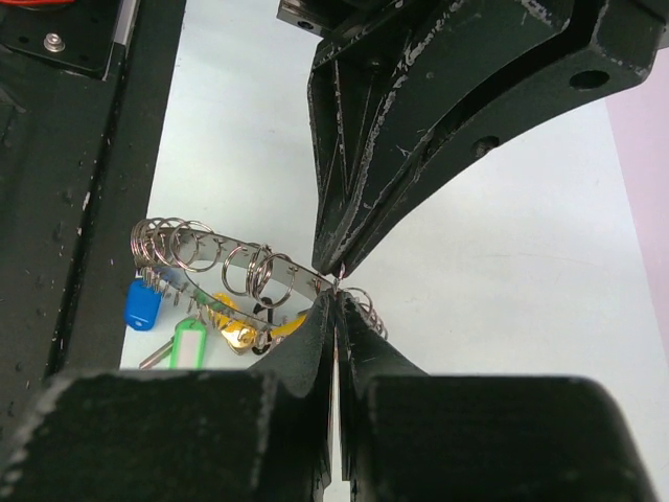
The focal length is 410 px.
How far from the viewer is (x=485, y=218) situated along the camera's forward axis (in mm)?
501

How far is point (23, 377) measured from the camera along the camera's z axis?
26.3cm

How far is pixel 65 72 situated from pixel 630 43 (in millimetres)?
387

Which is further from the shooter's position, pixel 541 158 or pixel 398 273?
pixel 541 158

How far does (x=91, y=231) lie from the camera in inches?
12.10

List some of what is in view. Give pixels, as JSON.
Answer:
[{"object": "keyring", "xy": [199, 249]}]

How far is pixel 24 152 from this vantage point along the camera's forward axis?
0.979 feet

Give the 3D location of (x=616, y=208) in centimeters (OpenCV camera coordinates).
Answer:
(43.8, -7.1, 63.9)

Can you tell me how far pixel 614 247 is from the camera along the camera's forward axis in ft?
1.989

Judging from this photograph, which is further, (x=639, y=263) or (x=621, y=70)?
(x=639, y=263)

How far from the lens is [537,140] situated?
598mm

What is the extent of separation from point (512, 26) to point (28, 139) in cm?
34.6

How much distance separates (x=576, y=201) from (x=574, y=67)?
1.923 feet

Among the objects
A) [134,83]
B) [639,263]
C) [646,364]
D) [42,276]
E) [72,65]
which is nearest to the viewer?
[42,276]

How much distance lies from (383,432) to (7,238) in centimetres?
34.0

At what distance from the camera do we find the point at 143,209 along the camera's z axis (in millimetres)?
329

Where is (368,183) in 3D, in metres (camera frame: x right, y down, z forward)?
(0.010, -0.023, 0.134)

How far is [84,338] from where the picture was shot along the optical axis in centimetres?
28.6
